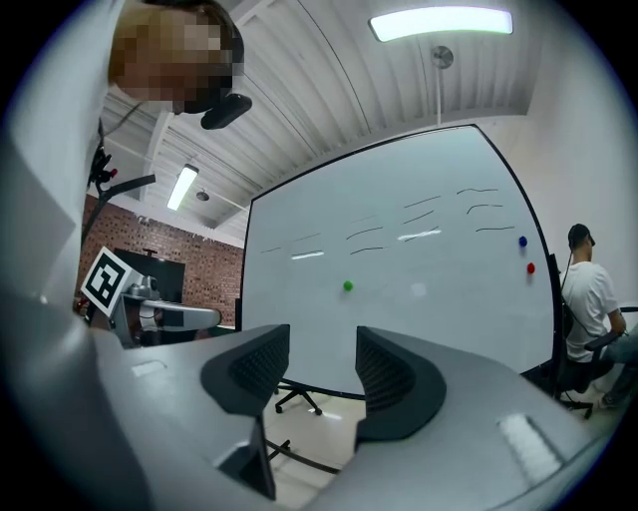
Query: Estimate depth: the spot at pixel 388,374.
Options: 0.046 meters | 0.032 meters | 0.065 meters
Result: 0.065 meters
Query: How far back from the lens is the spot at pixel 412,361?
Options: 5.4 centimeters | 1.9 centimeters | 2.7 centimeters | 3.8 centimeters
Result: 5.4 centimeters
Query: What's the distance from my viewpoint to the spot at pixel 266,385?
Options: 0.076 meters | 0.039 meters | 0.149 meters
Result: 0.076 meters
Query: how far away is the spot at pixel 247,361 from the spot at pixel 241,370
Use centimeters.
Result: 0.6 centimeters
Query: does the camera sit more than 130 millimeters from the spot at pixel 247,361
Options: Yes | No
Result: No
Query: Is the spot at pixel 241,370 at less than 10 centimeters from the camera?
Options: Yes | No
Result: Yes
